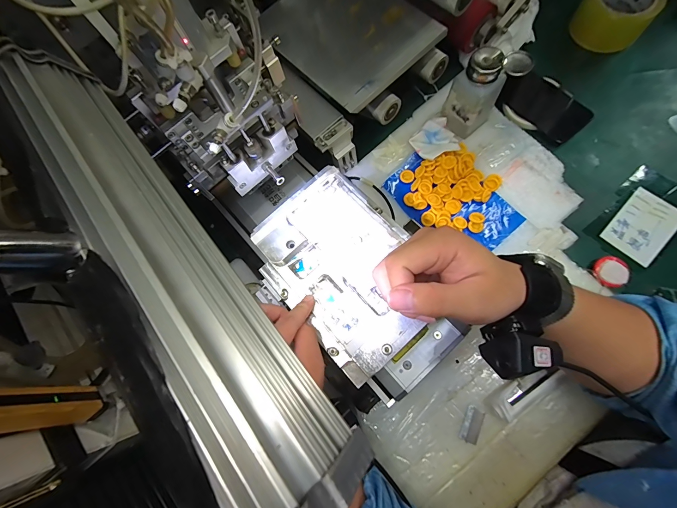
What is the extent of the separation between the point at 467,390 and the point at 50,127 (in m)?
0.429

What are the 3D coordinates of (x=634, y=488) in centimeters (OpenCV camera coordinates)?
(22.8, 18.0, 23.8)

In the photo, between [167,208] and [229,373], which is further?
[167,208]

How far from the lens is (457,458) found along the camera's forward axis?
1.179 ft

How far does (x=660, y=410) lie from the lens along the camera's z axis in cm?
28.0

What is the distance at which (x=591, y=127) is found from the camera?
18.21 inches

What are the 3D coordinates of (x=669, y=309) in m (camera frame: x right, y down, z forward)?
(0.308, 0.052, 0.288)

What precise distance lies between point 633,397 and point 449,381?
0.170 metres

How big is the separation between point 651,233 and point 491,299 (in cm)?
37.8

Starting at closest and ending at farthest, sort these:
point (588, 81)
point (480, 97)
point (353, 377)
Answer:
point (353, 377) < point (480, 97) < point (588, 81)

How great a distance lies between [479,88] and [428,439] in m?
0.435

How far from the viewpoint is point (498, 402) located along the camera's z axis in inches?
13.83

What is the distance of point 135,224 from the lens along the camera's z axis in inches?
4.07

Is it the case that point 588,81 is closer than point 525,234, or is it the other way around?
point 525,234

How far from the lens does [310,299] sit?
0.309m

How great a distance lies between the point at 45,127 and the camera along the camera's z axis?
4.39 inches

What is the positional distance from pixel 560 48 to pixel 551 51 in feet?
0.078

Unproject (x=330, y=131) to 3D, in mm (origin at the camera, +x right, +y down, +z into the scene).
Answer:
(-10, -155, 393)

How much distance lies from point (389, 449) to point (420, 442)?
0.123 feet

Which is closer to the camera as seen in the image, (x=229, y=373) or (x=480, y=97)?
(x=229, y=373)

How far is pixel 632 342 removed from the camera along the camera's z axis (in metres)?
0.282

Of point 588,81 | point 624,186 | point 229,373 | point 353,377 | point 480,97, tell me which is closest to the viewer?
point 229,373

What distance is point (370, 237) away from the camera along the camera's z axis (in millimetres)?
316
